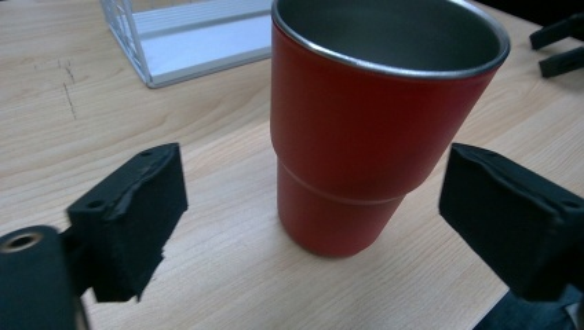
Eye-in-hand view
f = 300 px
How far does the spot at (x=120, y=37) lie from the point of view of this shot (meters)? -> Around 0.334 m.
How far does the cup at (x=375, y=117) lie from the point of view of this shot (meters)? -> Around 0.102 m.
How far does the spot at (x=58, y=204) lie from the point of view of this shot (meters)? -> Around 0.201 m.
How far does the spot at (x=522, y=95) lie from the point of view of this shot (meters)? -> Around 0.342 m.
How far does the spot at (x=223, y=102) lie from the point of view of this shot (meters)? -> Around 0.289 m.
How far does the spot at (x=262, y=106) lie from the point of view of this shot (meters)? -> Around 0.290 m.
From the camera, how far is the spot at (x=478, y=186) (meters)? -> Around 0.081 m.
